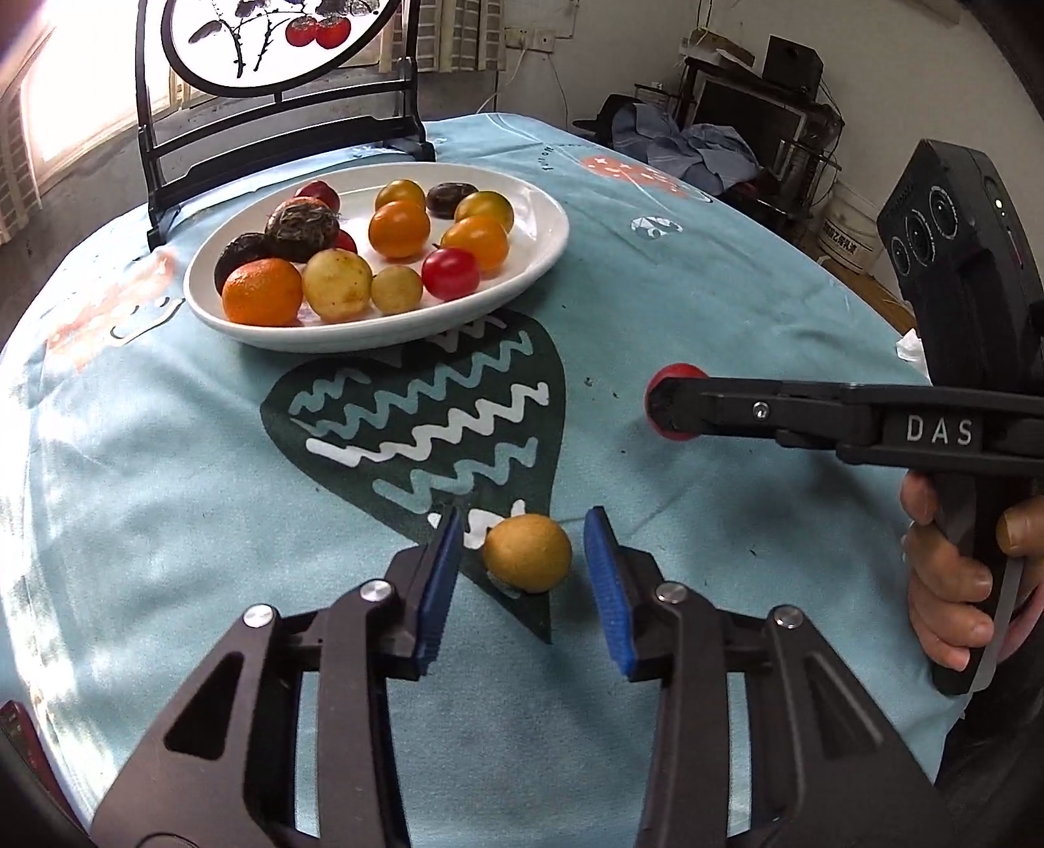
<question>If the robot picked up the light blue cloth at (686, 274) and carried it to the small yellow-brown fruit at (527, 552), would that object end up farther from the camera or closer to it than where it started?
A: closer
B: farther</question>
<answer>A</answer>
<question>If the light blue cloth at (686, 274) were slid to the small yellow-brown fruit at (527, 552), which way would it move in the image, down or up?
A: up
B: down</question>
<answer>B</answer>
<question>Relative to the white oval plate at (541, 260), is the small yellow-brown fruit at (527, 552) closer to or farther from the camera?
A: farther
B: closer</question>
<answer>B</answer>
